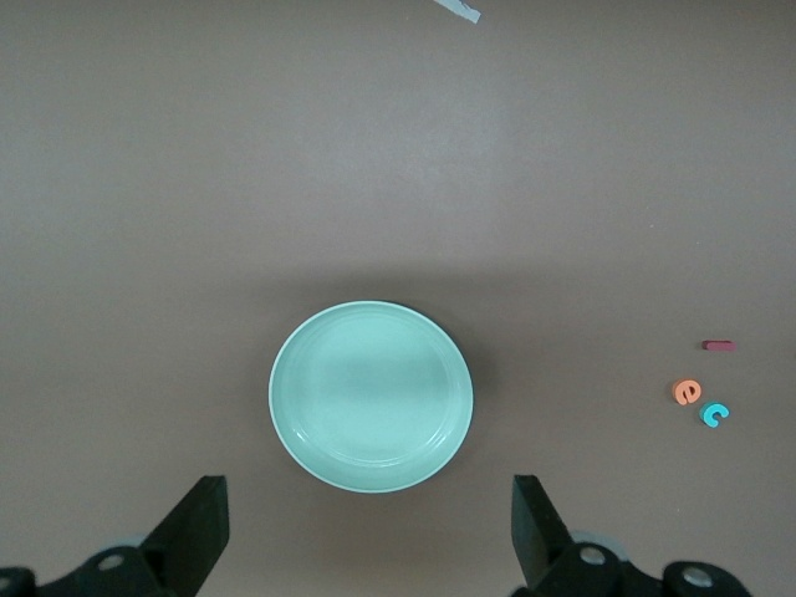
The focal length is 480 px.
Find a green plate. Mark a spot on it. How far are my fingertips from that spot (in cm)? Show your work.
Where the fingertips would meet: at (371, 486), depth ≈ 16.4 cm
Green plate: at (371, 388), depth ≈ 48.2 cm
Forward = object depth - fingertip depth = 48.2 - 16.4 = 31.8 cm
Right of the fingertips ≈ -2.0 cm
Down from the fingertips ≈ 2.2 cm
Straight-line distance = √(forward² + right² + down²) = √(31.8² + (-2.0)² + 2.2²) = 31.9 cm
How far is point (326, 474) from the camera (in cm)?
48.1
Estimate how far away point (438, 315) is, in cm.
47.2
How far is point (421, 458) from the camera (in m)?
0.48
